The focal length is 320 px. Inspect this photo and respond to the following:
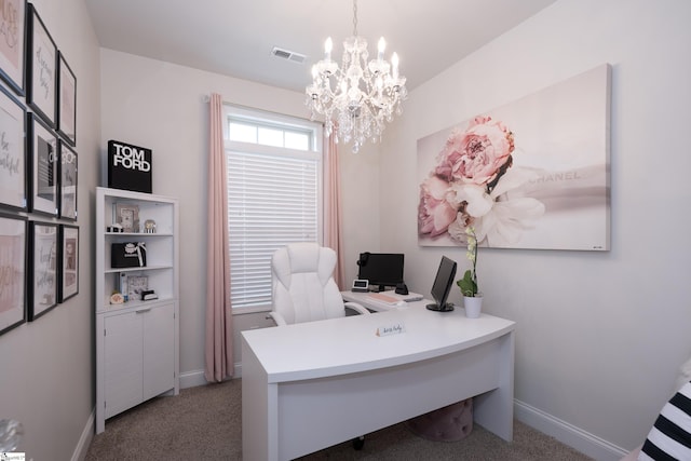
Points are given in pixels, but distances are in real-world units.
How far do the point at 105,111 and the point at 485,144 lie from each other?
10.2 ft

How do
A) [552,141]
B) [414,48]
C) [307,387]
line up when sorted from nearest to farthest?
1. [307,387]
2. [552,141]
3. [414,48]

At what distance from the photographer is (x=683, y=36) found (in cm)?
158

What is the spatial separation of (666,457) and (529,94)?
209 centimetres

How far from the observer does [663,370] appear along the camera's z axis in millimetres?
1635

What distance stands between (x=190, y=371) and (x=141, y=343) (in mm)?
634

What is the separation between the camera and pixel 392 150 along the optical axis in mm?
3662

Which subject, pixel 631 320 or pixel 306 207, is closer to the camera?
pixel 631 320

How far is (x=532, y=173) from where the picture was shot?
219 centimetres

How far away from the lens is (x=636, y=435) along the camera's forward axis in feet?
5.66

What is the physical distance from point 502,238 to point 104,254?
2907 millimetres

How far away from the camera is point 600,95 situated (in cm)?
184

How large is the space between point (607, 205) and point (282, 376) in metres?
1.98

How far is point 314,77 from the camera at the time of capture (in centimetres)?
187

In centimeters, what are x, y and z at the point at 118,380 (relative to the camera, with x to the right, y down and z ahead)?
(-162, 107, 225)

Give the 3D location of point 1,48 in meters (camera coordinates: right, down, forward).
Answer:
(-1.13, -0.60, 1.04)

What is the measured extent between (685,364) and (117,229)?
348 centimetres

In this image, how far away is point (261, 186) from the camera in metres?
3.24

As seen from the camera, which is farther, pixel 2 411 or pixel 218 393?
pixel 218 393

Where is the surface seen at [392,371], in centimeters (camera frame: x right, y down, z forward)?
(23, 70, 157)

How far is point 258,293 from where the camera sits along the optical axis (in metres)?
3.22

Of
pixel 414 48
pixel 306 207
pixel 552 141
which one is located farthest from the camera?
pixel 306 207

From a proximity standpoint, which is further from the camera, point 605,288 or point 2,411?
point 605,288
